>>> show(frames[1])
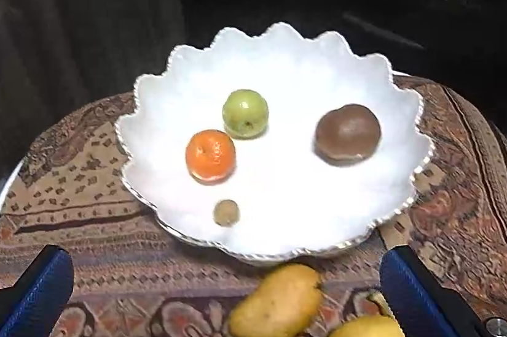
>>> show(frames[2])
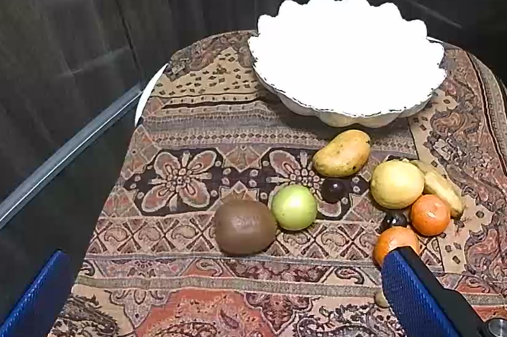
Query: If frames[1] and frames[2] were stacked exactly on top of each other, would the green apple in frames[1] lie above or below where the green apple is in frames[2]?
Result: Above
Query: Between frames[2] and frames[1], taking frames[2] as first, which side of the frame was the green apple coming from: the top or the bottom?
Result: The bottom
